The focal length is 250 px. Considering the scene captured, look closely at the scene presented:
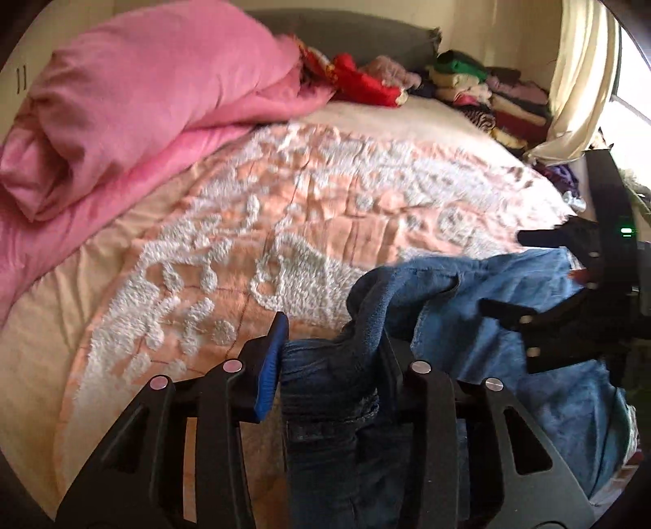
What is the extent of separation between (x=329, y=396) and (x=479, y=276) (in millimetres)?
126

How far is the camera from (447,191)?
0.348 metres

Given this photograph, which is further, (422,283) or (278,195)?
(278,195)

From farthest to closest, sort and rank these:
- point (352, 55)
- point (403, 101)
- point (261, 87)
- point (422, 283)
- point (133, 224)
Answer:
point (352, 55)
point (403, 101)
point (261, 87)
point (133, 224)
point (422, 283)

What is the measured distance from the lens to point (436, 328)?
0.432 feet

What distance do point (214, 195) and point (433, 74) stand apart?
6.109ft

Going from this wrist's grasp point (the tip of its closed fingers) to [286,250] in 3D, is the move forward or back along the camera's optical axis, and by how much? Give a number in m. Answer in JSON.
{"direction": "forward", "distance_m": 0.081}

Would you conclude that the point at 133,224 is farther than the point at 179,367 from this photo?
Yes

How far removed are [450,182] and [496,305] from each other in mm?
297

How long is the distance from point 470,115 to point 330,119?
119.4 centimetres

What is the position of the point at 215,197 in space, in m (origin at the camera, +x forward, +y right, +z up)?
(0.285, -0.136, 0.077)

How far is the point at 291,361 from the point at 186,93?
0.922 feet

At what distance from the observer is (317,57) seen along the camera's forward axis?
76.7 centimetres

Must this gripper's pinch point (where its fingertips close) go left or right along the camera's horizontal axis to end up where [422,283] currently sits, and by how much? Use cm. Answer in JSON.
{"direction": "right", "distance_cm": 5.6}

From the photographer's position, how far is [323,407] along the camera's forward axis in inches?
3.87

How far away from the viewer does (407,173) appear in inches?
14.76

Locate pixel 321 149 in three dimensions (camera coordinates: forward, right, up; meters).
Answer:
(0.372, -0.006, 0.174)

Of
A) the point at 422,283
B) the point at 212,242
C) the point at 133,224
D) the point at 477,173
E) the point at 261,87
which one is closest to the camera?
the point at 422,283

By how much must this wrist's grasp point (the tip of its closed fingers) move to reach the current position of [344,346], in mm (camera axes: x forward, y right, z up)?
(-22, 9, -5)

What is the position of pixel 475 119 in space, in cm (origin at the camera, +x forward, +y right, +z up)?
(117.1, 93.3, 86.7)

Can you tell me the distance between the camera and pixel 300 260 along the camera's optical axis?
213 mm

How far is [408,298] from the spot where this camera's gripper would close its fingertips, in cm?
4.9

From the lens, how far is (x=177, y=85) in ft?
0.596

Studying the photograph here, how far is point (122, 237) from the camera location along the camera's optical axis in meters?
0.227

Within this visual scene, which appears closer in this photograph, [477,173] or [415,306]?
[415,306]

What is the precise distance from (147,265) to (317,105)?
0.667 meters

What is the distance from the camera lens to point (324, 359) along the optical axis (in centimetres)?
10.9
